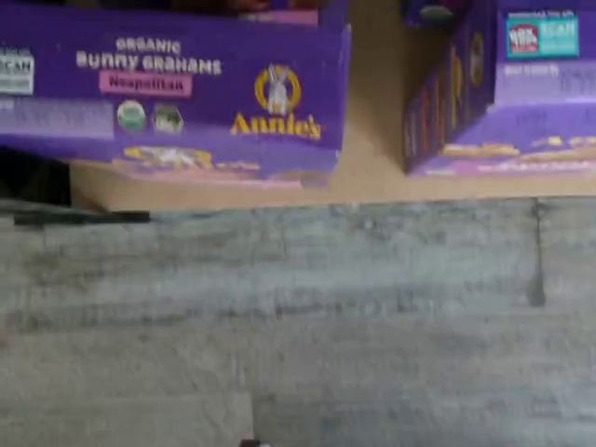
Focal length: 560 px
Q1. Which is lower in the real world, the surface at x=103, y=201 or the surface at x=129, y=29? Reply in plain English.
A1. It's the surface at x=103, y=201.

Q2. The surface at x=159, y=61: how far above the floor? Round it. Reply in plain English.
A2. Its height is 28 centimetres.

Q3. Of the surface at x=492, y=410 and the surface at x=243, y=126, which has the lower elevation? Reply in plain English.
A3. The surface at x=492, y=410 is lower.

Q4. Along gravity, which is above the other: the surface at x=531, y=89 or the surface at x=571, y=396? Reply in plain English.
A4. The surface at x=531, y=89 is higher.

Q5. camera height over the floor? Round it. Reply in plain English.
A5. The camera is at 47 centimetres.

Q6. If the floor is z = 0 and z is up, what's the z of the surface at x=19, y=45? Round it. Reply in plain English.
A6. Its height is 28 centimetres.

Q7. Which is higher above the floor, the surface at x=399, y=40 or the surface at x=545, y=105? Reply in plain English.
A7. The surface at x=545, y=105 is higher.

